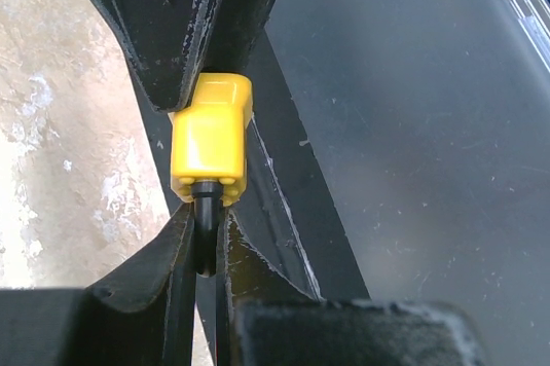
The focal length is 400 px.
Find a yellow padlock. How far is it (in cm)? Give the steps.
Location: (209, 129)
Edges: (207, 179), (214, 73)
Apparent size = √((214 − 207)² + (179 − 73)²) = 106 px
Real size ≈ 3.4 cm
Depth = focal length × real size ÷ apparent size = 400 × 3.4 ÷ 106 = 12.8 cm
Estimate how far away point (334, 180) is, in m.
0.390
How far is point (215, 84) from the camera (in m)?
0.127
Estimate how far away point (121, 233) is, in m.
0.328
